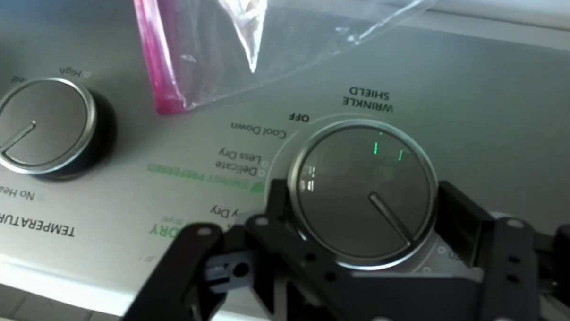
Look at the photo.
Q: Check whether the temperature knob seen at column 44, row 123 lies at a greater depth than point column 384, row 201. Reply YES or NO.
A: YES.
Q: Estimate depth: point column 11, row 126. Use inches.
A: 6.5 in.
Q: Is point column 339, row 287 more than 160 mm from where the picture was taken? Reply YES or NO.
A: NO.
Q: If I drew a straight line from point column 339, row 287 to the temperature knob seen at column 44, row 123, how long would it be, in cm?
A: 15.8 cm.
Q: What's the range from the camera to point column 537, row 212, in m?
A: 0.163 m.
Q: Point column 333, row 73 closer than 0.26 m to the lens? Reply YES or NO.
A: YES.
